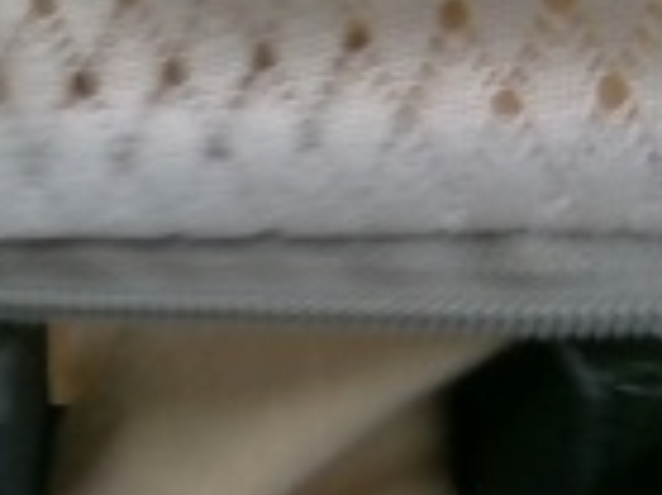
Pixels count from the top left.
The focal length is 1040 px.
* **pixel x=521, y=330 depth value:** 87 mm.
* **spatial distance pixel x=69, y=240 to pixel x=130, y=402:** 17 mm.
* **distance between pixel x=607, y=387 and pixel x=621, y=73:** 26 mm.
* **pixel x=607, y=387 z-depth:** 79 mm.
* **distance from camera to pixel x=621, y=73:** 89 mm.
